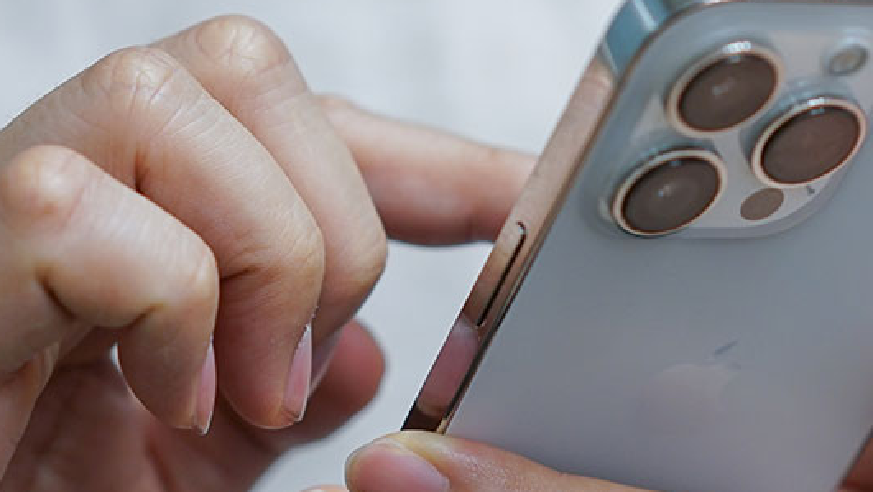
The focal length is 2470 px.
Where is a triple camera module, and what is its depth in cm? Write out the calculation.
Location: (766, 148)
Edge pixels: (612, 209), (865, 60)
Size in pixels = √((865 − 612)² + (209 − 60)²) = 294 px
Real size ≈ 4.0 cm
Depth = focal length × real size ÷ size in pixels = 2470 × 4.0 ÷ 294 = 33.6 cm
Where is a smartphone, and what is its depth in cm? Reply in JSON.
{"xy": [762, 216], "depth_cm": 35.8}
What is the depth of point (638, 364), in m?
0.37
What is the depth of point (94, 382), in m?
0.40
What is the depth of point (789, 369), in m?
0.39
